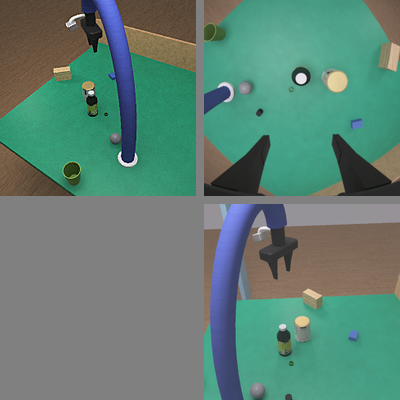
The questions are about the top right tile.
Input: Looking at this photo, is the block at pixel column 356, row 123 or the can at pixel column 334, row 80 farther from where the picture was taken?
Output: block
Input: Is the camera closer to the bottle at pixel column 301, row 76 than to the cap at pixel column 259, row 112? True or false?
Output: true
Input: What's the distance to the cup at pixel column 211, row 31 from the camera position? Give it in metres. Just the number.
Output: 0.410
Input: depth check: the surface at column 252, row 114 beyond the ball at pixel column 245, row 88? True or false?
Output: true
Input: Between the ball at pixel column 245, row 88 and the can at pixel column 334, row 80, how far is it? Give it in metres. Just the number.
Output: 0.326
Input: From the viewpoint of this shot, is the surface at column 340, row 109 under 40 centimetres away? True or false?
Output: false
